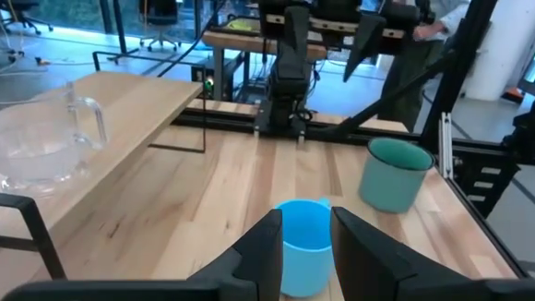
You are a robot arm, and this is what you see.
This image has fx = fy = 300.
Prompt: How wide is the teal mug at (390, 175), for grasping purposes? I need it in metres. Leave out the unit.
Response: 0.093

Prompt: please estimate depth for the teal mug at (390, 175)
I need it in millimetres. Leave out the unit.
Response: 477

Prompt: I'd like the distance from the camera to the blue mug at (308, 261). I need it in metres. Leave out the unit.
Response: 0.311

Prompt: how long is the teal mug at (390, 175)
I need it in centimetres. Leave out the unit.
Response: 13.1

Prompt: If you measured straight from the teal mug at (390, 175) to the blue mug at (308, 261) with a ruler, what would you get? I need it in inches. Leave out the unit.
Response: 9.4

